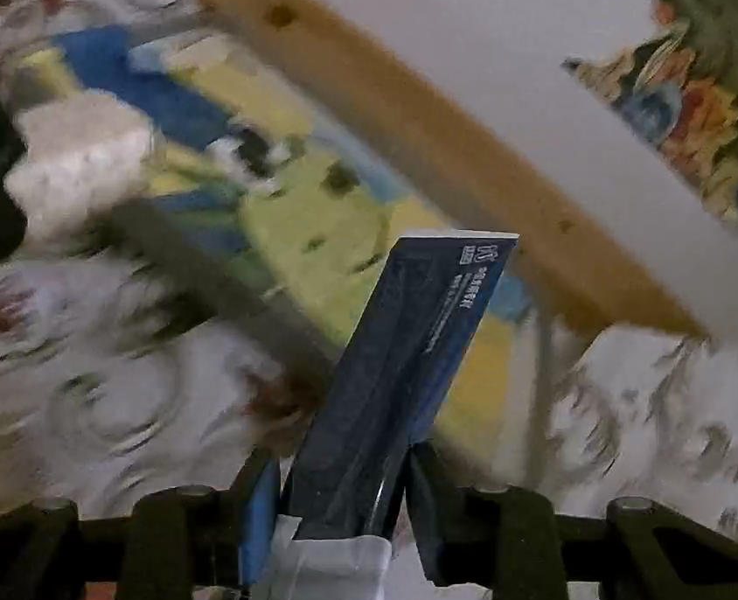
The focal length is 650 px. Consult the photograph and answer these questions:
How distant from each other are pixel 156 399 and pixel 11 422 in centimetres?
6.5

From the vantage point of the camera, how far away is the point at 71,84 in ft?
1.057

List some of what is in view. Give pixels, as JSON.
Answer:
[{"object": "dark blue sachet", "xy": [407, 350]}]

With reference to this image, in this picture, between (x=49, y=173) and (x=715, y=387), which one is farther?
(x=715, y=387)

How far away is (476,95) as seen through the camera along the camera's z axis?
55.8 cm

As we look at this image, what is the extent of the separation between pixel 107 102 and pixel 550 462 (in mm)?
301

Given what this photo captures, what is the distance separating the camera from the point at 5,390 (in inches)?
8.95

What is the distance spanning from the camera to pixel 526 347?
48.2 cm

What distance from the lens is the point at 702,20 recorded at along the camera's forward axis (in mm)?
504

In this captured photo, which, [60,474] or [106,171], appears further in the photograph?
[60,474]

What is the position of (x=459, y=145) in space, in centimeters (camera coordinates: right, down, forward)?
(7.2, -12.3, 50.9)

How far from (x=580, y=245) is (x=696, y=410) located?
17.3 cm

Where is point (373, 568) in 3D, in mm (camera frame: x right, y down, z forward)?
(1, 55, 127)

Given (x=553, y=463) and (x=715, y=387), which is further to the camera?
(x=715, y=387)

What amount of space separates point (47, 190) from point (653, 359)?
0.408 meters

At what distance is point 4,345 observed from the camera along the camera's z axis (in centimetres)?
24.5

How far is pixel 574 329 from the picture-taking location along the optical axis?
0.529 meters

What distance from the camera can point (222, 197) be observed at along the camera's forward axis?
15.12 inches
